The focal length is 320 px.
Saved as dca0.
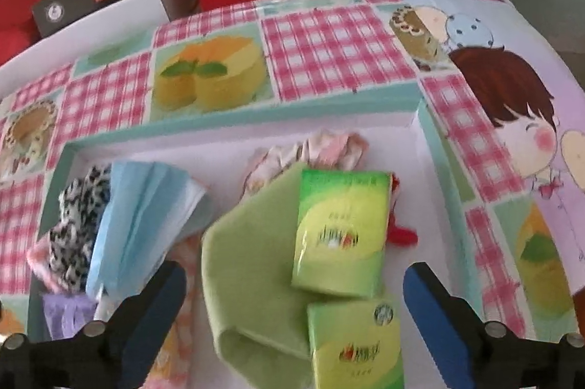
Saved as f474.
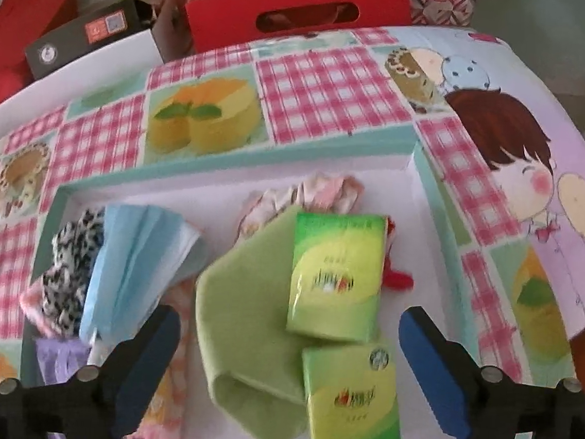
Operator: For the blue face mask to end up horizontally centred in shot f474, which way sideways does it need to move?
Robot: right
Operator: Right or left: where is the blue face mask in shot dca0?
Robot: left
